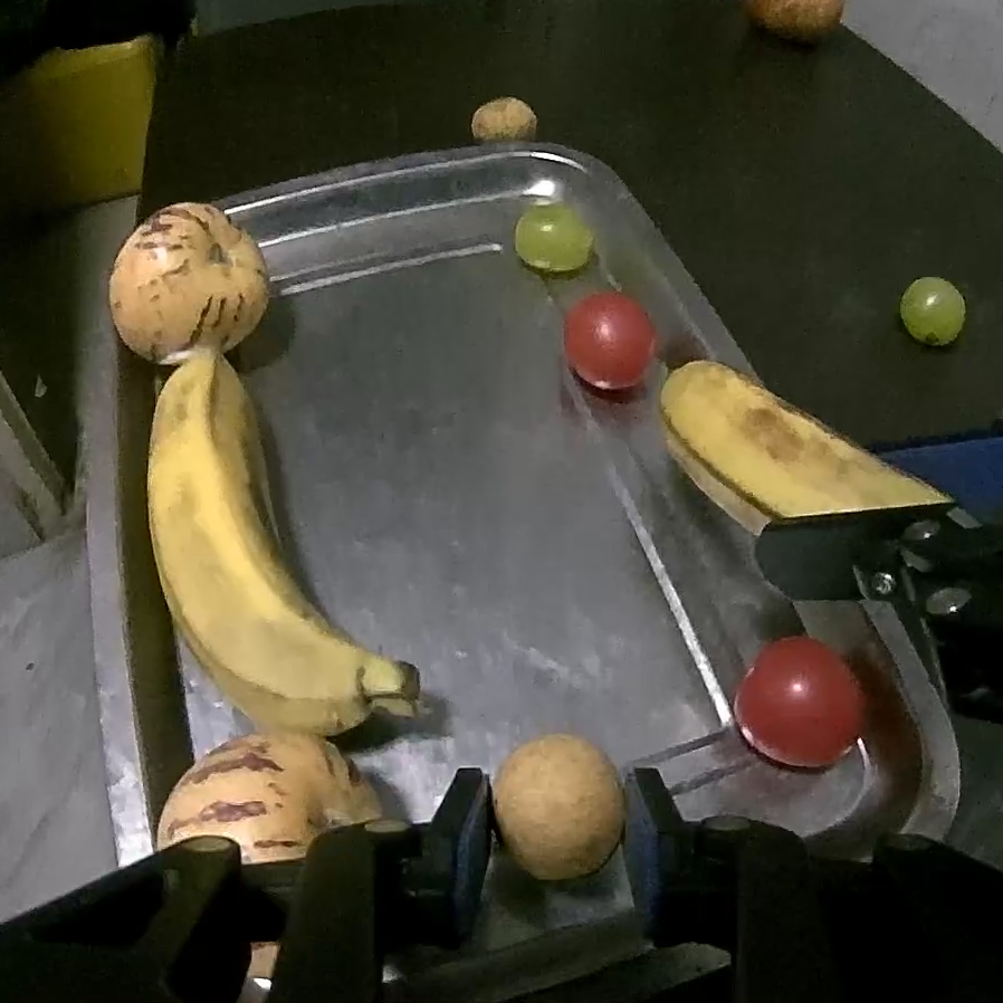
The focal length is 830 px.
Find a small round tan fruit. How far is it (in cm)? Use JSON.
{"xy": [557, 805], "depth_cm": 15.0}
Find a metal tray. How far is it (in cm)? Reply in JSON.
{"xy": [436, 510], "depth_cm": 23.7}
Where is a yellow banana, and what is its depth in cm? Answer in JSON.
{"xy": [223, 544], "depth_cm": 18.7}
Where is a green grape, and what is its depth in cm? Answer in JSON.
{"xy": [552, 237], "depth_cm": 27.7}
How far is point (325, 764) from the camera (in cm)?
15.7
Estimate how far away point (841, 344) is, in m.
0.29
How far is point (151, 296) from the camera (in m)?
0.22
